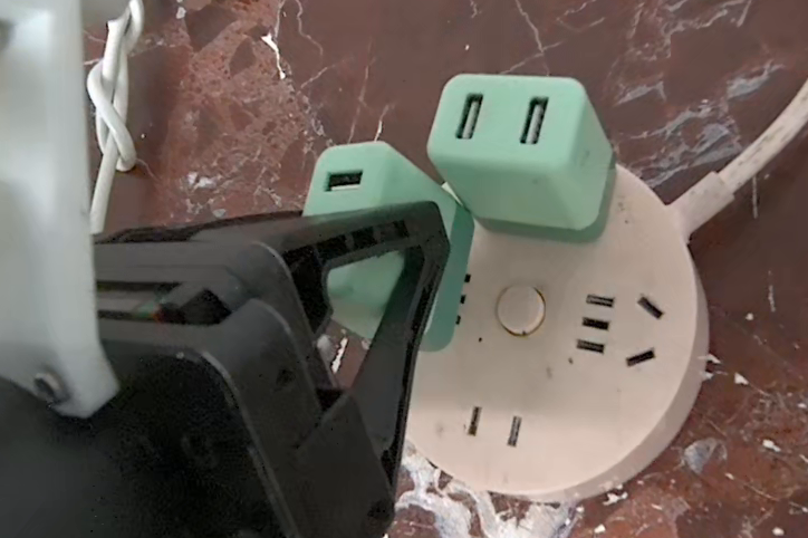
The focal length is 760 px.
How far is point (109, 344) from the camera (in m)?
0.109
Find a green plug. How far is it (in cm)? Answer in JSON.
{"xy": [522, 152], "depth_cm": 18.8}
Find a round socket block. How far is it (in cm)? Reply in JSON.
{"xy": [552, 403], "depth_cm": 21.4}
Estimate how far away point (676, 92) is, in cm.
25.7
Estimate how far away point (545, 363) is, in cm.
21.8
